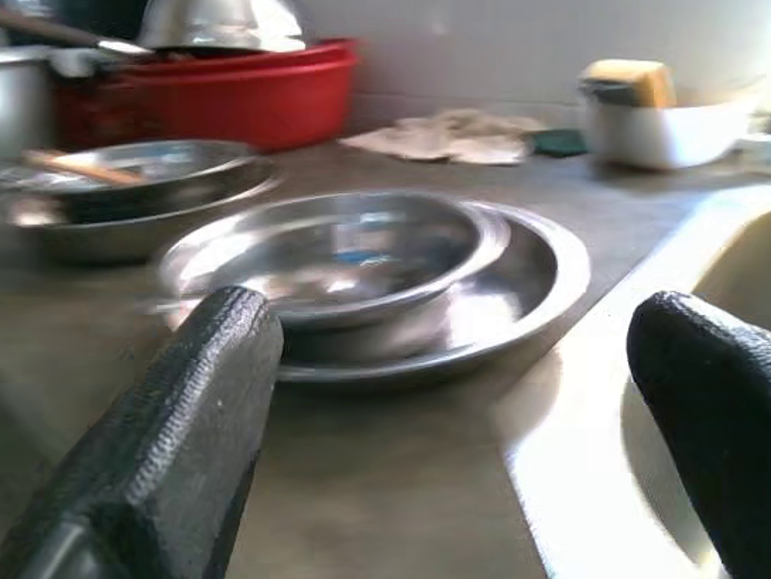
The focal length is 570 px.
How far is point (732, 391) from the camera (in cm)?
7.4
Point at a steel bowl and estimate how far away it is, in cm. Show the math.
Position in the image: (187, 16)
Endpoints: (145, 16), (300, 20)
Size in the image = √((300 - 145)² + (20 - 16)²) = 155 px
Real size ≈ 18.0 cm
Distance = focal length × real size / size in the image = 570 × 18.0 / 155 = 66.2 cm
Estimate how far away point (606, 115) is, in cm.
50.8
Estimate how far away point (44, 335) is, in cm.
28.0
